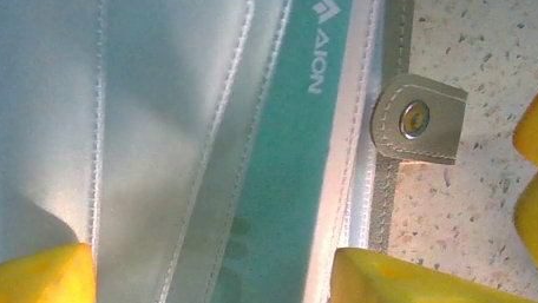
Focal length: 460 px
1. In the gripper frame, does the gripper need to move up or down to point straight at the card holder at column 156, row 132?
up
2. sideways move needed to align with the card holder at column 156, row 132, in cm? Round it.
left by 1 cm
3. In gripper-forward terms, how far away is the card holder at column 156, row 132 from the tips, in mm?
approx. 7 mm
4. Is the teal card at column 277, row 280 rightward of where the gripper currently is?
yes
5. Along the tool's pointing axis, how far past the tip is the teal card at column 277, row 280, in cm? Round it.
approx. 2 cm
